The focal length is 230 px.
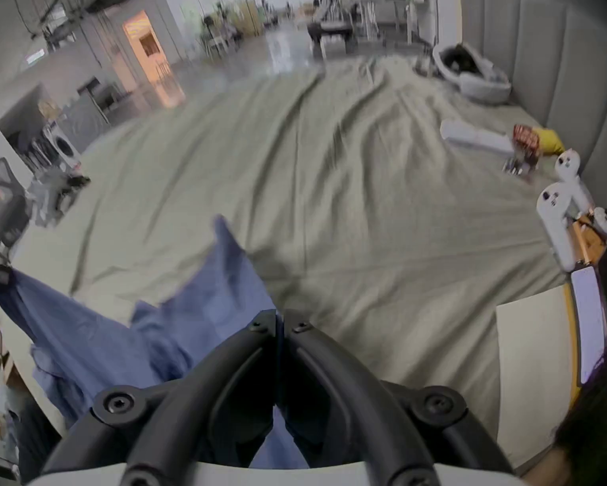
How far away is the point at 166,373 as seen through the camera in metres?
0.185

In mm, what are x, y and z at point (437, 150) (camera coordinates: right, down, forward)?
(216, -139, 299)

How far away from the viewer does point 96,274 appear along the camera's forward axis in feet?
0.917

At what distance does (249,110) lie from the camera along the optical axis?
1.545 ft

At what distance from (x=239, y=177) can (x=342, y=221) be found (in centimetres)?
18.1

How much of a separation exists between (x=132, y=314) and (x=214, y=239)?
156mm

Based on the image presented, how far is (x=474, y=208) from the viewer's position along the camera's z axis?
0.240 meters

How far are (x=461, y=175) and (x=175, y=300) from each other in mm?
415

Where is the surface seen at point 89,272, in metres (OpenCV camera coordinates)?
(-0.382, 0.067, 0.283)

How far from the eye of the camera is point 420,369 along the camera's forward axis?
0.557 ft

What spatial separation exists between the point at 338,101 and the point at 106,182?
2.097ft

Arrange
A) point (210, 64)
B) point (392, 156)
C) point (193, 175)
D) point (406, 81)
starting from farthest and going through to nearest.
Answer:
point (210, 64) > point (406, 81) > point (193, 175) > point (392, 156)

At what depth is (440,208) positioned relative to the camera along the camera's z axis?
0.819 feet

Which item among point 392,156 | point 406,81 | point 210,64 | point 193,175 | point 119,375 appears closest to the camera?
point 119,375

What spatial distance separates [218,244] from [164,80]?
6.217m

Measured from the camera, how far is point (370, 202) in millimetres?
271

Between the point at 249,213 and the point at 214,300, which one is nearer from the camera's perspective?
the point at 214,300

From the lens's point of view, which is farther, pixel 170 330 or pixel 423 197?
pixel 423 197

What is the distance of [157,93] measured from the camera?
320.7cm

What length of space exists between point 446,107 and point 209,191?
50.1 cm

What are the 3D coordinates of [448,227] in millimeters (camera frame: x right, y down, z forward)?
(173, -14, 235)

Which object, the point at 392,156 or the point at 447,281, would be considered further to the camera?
the point at 392,156

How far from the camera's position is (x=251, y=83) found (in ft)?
1.979
